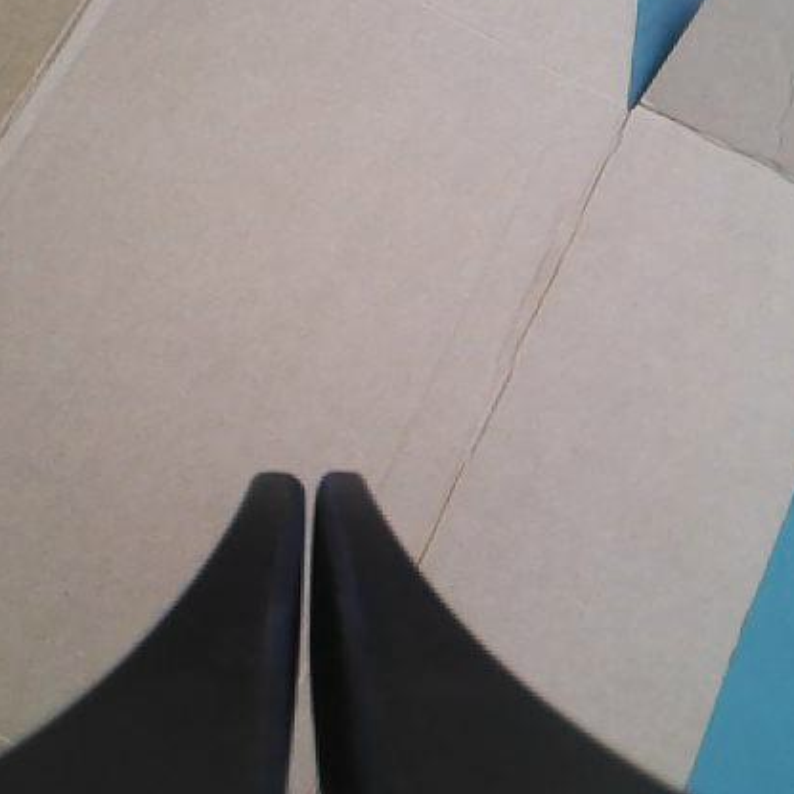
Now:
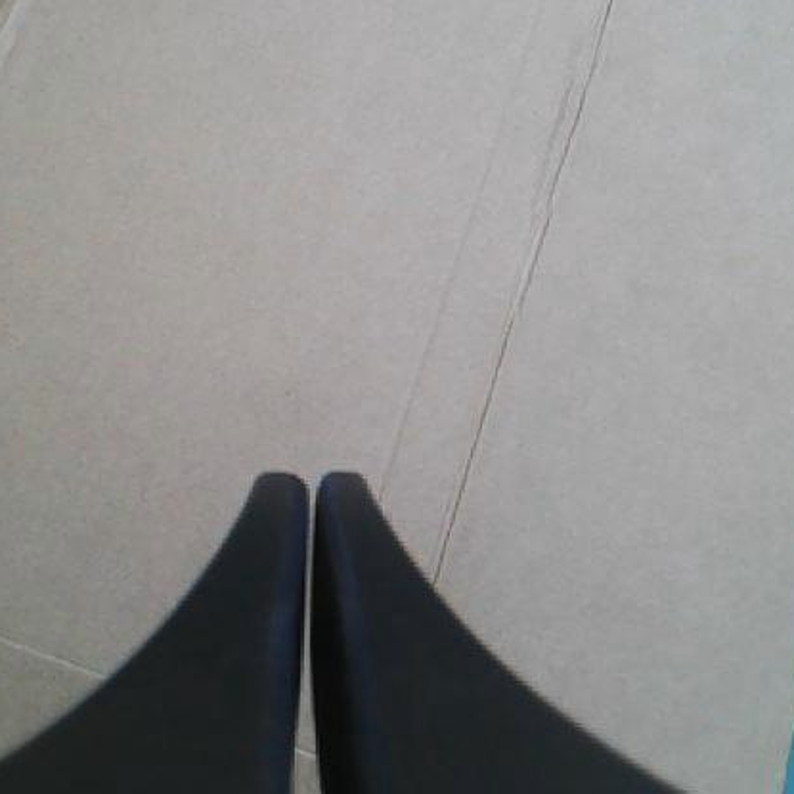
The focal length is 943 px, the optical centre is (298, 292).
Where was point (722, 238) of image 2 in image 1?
[664, 419]
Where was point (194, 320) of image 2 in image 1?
[170, 427]
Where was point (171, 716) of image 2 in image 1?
on the gripper
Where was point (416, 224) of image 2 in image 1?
[389, 364]
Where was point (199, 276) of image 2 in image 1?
[181, 385]
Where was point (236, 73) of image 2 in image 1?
[243, 188]
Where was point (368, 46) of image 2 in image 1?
[370, 181]
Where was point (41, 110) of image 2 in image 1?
[51, 195]
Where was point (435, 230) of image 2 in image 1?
[406, 372]
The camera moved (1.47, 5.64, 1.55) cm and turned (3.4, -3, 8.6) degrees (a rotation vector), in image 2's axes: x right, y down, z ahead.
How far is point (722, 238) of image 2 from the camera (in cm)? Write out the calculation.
Same point in image 1: (664, 419)
Lens distortion: small
With the camera's turn undone = (664, 419) rotated by (-3.4, 3, -8.6) degrees = (745, 418)
Parallax in y = 418 - 238 = 180 px
Pixels from centre = 418 - 292 = 126 px
Depth = (focal length * move down - pixels from centre * move ahead) / parallax = (943 * 5.64 - 126 * 1.55) / 180 = (5318.52 - 195.3) / 180 = 5123.22 / 180 = 28.5 cm
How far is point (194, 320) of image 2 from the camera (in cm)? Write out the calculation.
Same point in image 1: (170, 427)
Lens distortion: small
With the camera's turn undone = (170, 427) rotated by (-3.4, 3, -8.6) degrees = (245, 498)
Parallax in y = 498 - 320 = 178 px
Pixels from centre = 498 - 292 = 206 px
Depth = (focal length * move down - pixels from centre * move ahead) / parallax = (943 * 5.64 - 206 * 1.55) / 178 = (5318.52 - 319.3) / 178 = 4999.22 / 178 = 28.1 cm
